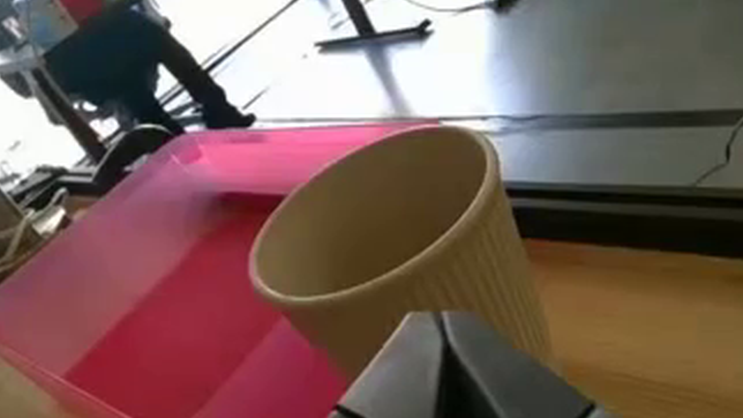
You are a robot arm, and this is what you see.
- Given the gripper's current pointing direction, how far ahead of the fingertips is the beige cup, in millimetres? A rough figure will do.
- Roughly 152 mm
- Where does the beige cup sit laterally compared with the fingertips, in millimetres? A rough figure will do.
- Left: 8 mm
